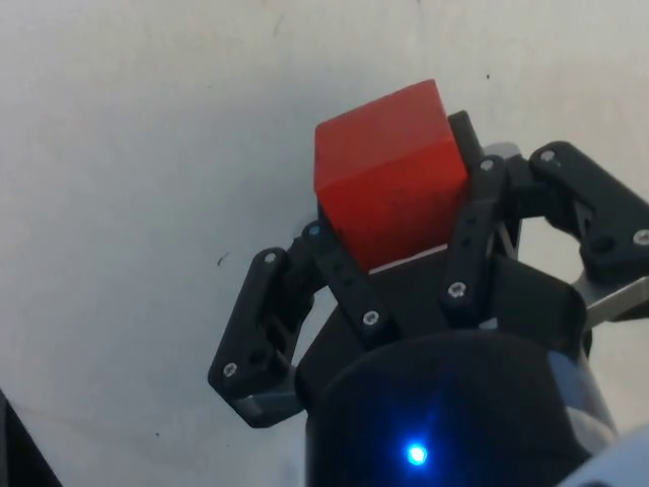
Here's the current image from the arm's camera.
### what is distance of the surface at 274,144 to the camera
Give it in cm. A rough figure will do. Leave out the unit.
40

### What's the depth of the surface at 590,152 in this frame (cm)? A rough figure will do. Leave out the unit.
40

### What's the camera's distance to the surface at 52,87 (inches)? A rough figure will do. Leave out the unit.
15

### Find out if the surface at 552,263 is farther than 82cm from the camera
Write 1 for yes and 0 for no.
0

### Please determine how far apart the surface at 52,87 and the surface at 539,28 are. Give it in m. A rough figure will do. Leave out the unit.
0.30

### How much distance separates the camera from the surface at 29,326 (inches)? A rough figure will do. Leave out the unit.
20

